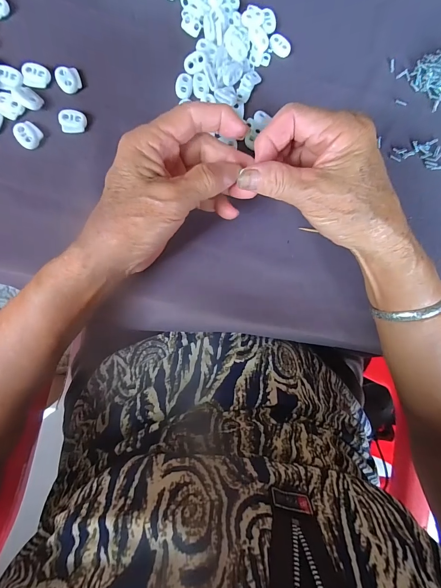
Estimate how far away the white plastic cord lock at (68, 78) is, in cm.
25.3
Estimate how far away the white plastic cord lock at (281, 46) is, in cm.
28.2
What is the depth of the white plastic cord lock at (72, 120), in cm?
25.3
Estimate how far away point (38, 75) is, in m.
0.248
